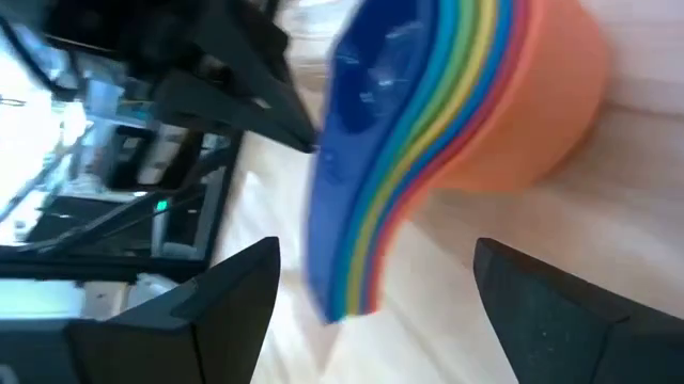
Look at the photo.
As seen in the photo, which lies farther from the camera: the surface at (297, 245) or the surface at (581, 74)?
The surface at (297, 245) sits farther back.
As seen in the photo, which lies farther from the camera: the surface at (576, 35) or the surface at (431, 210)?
The surface at (431, 210) sits farther back.
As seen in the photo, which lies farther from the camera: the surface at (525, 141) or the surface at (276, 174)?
The surface at (276, 174) sits farther back.
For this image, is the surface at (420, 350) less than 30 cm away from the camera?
yes
